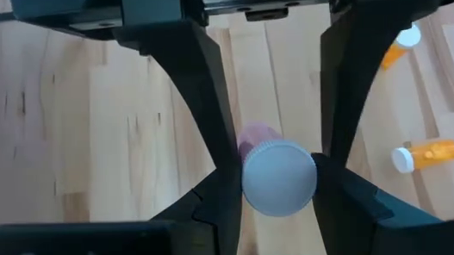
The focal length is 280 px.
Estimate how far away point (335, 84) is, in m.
0.110
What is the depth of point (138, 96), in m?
0.331
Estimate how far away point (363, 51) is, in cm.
9.9
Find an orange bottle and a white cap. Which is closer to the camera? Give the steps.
Orange bottle: pixel (421, 156), depth ≈ 29.0 cm
White cap: pixel (279, 171), depth ≈ 9.3 cm
Comparison: 9.3 < 29.0
Closer to the camera: white cap
